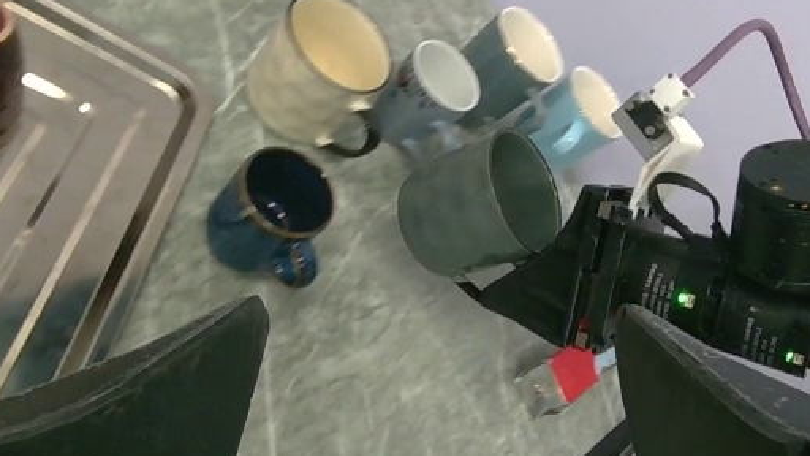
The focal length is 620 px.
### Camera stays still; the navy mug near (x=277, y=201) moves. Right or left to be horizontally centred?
right

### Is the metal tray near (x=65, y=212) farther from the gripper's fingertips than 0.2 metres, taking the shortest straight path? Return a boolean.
true

